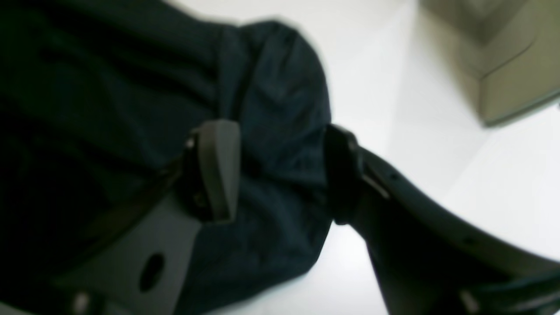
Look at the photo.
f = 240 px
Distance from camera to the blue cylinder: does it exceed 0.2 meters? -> no blue cylinder visible
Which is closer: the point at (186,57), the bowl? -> no bowl in view
How far does the box at (512,65) sit from the point at (558,212)? (in metres) Number only. -> 0.258
